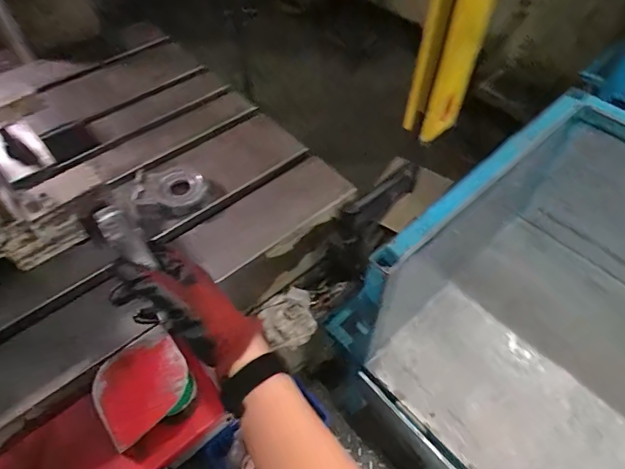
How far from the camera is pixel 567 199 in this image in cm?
106.9

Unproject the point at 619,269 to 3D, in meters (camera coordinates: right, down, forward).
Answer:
(0.785, 0.088, 1.089)

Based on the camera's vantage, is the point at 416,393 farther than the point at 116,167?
Yes

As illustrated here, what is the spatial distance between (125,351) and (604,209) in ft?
3.643

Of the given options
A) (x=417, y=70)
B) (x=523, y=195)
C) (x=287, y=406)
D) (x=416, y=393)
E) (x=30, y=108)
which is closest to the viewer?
(x=287, y=406)

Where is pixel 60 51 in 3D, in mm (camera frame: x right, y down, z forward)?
(-666, -483, 1123)

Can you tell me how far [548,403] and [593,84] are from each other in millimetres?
1368

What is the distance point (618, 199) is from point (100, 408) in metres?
1.170

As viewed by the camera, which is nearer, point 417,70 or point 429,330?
point 417,70

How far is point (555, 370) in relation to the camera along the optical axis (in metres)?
0.955

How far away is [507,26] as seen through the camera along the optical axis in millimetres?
2478

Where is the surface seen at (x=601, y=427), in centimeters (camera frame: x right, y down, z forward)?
(60.3, 40.4, 88.9)

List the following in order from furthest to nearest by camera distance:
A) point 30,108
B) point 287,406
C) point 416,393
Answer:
point 416,393 → point 30,108 → point 287,406

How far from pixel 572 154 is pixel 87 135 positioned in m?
1.092

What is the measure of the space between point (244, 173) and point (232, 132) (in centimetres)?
10.3

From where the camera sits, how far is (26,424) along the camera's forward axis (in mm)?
568

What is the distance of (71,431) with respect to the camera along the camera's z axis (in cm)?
59.4

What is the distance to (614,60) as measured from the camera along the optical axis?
5.168ft

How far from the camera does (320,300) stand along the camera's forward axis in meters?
0.936

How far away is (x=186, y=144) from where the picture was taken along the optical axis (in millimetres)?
876

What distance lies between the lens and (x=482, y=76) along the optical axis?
258.0 centimetres

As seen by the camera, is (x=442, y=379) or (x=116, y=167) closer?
(x=116, y=167)

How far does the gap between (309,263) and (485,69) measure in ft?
7.428
